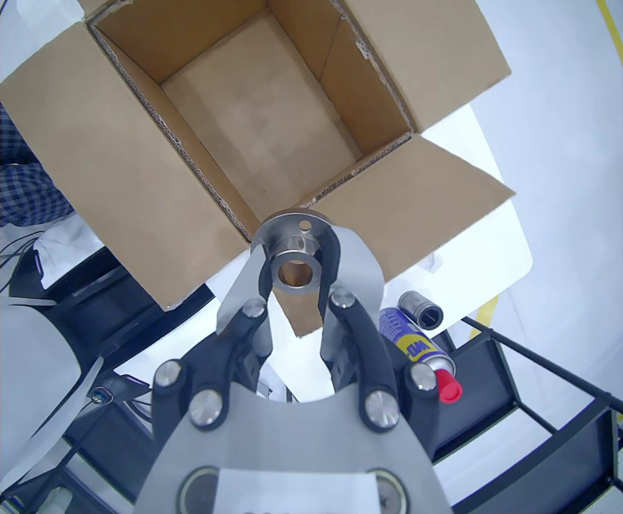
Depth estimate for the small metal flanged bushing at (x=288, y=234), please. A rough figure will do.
13 cm.
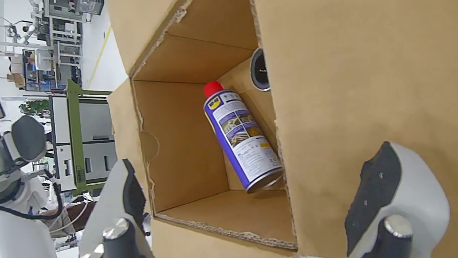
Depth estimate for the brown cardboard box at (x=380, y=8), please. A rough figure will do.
12 cm.
